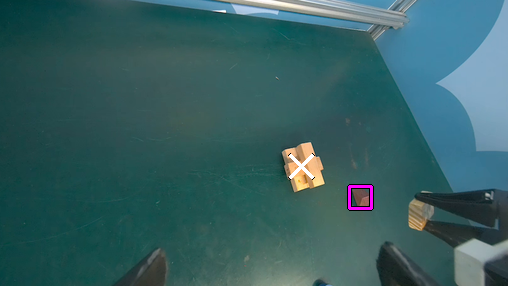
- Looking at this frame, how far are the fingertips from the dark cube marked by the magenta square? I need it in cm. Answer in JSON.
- {"estimate_cm": 38.9}
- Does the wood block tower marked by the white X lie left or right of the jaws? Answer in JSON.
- {"estimate": "right"}
